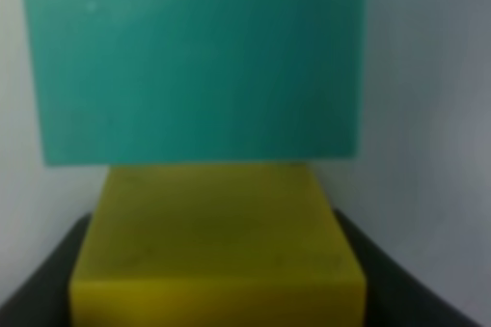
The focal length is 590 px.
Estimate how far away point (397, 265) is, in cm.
10.0
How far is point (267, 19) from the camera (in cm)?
8.2
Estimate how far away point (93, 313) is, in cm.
8.7
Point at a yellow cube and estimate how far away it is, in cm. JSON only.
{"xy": [194, 245], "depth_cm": 8.9}
